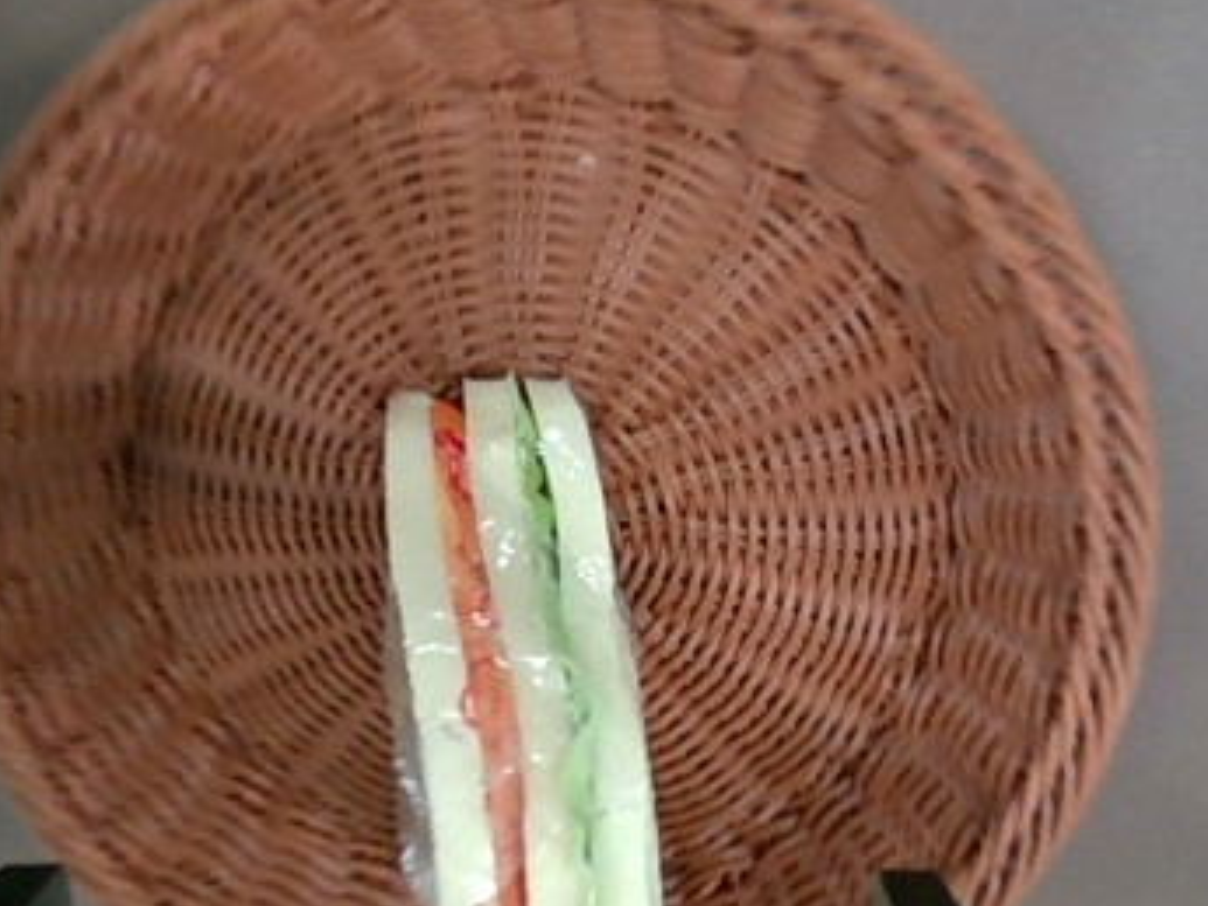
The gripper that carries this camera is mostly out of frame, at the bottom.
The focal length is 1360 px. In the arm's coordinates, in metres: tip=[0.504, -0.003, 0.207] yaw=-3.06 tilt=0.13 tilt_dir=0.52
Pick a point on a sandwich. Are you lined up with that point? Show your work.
Sandwich: pixel (523, 718)
Spot straight below the gripper: (605, 543)
Error right in the image ~ -0.015 m
Error up in the image ~ -0.031 m
Image right, in the arm's axes = (cos(yaw), sin(yaw)) = (cos(-3.06), sin(-3.06)) = (-0.997, -0.082)
Image up, in the arm's axes = (-sin(yaw), cos(yaw)) = (0.082, -0.997)
Move = error right * image right + error up * image up = -0.015 * (-0.997, -0.082) + (-0.031) * (0.082, -0.997) = (0.012, 0.032) m
Goal = tip + move = (0.504, -0.003) + (0.012, 0.032) = (0.516, 0.029) m
Length of the move = sqrt(0.012**2 + 0.032**2) = 0.034 m
Lined up (within 0.02 m)? 0.034 >= 0.02, so no
